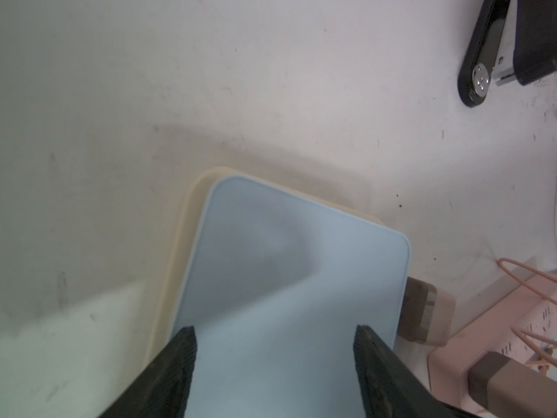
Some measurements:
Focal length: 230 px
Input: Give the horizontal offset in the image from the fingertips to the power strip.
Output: right by 9.7 inches
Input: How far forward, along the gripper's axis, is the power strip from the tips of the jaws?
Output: about 4.0 inches
